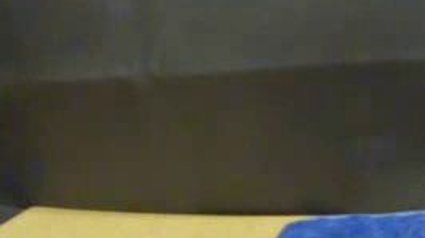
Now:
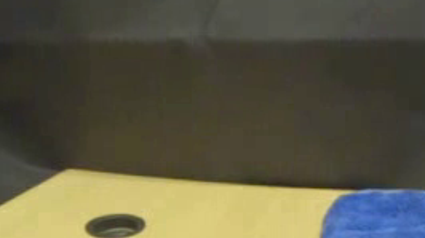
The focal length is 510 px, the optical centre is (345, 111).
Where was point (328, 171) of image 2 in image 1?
[282, 198]
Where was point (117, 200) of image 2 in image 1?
[76, 236]
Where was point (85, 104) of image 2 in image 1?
[42, 142]
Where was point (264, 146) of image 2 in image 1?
[216, 175]
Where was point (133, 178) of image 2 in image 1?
[93, 213]
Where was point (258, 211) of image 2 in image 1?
out of view
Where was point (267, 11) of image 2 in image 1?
[207, 42]
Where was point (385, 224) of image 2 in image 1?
out of view
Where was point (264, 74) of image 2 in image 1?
[209, 104]
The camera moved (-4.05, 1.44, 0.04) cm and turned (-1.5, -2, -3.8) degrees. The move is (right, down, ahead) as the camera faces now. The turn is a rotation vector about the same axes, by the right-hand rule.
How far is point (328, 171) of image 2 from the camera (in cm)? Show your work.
Match in image 1: (282, 198)
Lens distortion: too large to triangulate
Depth ≈ 58.4 cm
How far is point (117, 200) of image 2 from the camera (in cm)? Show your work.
Match in image 1: (76, 236)
Lens distortion: too large to triangulate
Depth ≈ 51.6 cm
